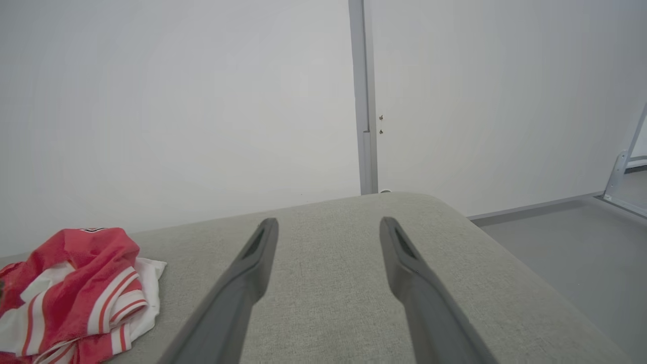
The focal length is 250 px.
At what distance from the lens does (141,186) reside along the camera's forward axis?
589mm

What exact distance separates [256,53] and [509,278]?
0.594m

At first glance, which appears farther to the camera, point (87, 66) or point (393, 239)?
point (87, 66)

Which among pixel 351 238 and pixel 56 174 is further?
pixel 56 174

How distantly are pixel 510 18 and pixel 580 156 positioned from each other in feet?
2.011

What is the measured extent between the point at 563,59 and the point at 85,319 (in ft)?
4.003

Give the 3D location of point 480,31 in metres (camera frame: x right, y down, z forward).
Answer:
(0.436, -0.412, 0.669)

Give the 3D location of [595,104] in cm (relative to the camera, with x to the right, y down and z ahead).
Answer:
(95.3, -26.8, 82.1)

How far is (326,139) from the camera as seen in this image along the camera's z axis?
637 millimetres

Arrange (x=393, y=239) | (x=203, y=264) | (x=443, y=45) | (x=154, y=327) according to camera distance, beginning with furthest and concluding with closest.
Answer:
(x=443, y=45), (x=203, y=264), (x=154, y=327), (x=393, y=239)

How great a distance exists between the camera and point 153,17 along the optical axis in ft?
1.570

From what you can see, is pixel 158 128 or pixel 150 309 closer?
pixel 150 309

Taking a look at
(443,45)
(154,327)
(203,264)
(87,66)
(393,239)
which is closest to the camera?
(393,239)

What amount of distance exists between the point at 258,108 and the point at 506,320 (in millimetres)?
564

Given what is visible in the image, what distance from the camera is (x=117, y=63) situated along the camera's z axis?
0.491 m

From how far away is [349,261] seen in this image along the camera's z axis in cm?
33.8

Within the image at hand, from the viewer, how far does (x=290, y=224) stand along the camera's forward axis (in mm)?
438

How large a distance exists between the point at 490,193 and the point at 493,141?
0.648 ft

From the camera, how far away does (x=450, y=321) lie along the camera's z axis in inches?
2.47

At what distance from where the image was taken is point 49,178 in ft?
1.771

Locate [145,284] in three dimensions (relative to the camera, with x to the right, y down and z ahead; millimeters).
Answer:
(-209, 123, 291)

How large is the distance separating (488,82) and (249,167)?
730 millimetres

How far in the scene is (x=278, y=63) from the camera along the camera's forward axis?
21.78 inches
